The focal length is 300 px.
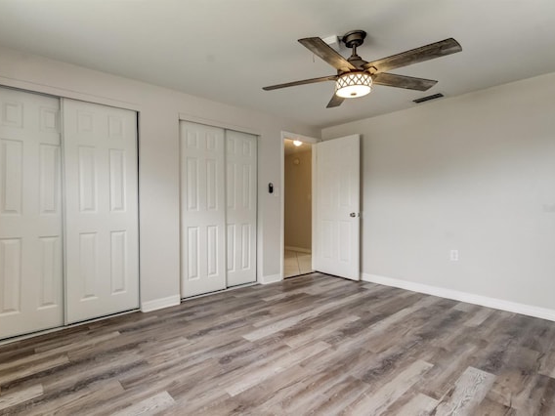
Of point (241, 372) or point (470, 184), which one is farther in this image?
point (470, 184)

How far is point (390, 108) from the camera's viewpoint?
3.76 m

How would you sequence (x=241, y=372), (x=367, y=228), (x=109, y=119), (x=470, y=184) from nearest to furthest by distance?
(x=241, y=372) < (x=109, y=119) < (x=470, y=184) < (x=367, y=228)

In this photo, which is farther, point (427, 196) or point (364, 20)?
point (427, 196)

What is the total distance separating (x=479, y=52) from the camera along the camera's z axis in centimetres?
239

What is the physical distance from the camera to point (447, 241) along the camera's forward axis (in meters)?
3.51

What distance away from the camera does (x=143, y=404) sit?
1.59 meters

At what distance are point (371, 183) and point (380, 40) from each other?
7.41ft

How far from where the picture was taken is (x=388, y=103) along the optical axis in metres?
3.54

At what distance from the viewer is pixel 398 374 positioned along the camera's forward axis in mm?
1934

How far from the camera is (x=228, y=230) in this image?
12.1 feet

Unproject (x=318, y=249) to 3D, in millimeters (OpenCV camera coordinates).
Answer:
(630, 652, 4664)

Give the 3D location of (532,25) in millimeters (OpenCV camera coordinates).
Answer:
(1695, -1216, 2035)

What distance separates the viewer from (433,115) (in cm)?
359

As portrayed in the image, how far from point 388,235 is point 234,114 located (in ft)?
8.37

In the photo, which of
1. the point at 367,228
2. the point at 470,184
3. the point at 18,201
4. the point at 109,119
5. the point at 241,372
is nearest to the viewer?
the point at 241,372

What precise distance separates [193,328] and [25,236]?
156 cm

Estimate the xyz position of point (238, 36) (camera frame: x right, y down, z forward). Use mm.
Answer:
(-281, -1235, 2116)

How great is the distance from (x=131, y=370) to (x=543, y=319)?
360 cm

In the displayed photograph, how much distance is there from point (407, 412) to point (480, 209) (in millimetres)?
2487

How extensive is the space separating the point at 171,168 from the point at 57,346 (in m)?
1.82

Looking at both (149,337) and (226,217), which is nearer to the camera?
(149,337)

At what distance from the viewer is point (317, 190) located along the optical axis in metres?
4.68
